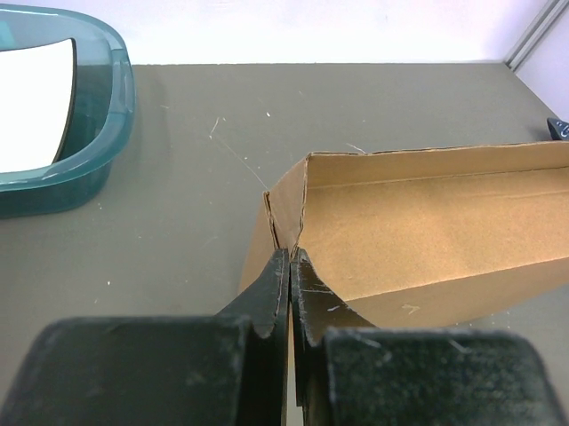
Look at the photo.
Operator: In three-dimensional space, how far apart are the spot at pixel (271,74) and the box located at (427,221) in centimetres? Just the number.
Robot: 42.7
Operator: How long would a straight line from the spot at pixel (340,25) to the spot at pixel (529,335) be in centimetres? Just the number.
Robot: 51.4
Operator: how far behind the spot at pixel (418,279), depth-wise, is the spot at pixel (271,74) in centimetres? Just the number.
Robot: 37.0
Operator: Looking at this photo, is the spot at pixel (196,278) or the box located at (427,221) farther from where the picture was taken?
Robot: spot at pixel (196,278)
Operator: Depth estimate for the spot at pixel (340,25), please. Report lengths in centimetres. Just the number.
Robot: 56.8
